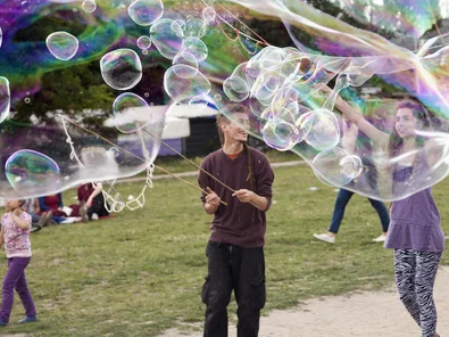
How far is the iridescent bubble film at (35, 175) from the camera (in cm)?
534.0
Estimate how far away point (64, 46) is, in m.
5.383
